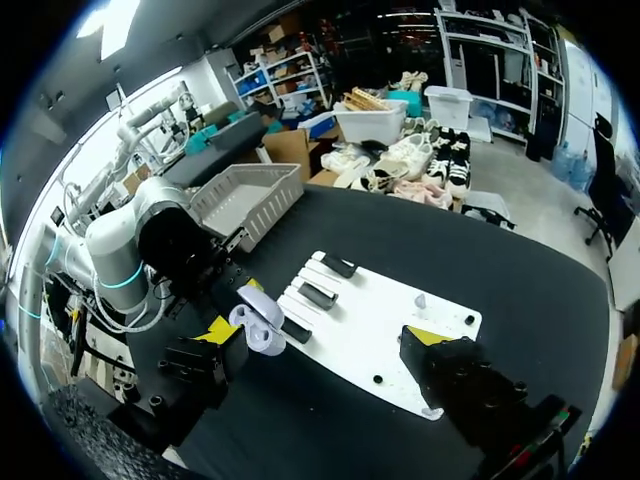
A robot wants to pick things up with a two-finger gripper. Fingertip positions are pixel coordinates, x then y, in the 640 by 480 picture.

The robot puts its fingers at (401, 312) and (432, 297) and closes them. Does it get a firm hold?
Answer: Yes

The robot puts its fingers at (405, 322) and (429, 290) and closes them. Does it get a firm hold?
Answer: Yes

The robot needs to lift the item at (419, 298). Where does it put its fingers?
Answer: [[405, 304], [431, 311]]

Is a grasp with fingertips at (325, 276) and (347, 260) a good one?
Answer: Yes

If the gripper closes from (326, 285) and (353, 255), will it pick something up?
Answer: Yes

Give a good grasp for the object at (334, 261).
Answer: [[333, 280], [348, 259]]

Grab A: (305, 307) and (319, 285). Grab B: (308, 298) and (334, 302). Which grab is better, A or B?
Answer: A

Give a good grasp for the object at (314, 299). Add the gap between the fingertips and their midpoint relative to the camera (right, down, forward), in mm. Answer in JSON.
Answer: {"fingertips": [[313, 312], [328, 289]], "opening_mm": 43, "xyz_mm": [-6, 74, 310]}

